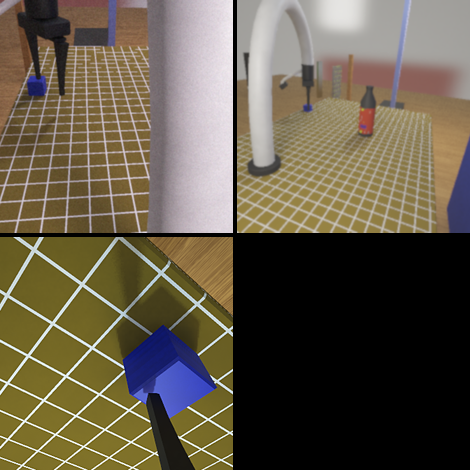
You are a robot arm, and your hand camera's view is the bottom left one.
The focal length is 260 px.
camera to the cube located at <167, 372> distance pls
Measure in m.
0.146m
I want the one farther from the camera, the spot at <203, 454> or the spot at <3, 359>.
the spot at <203, 454>
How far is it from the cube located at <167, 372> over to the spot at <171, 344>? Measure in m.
0.017m
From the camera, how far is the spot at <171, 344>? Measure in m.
0.152m
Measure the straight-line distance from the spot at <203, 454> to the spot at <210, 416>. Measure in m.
0.057m
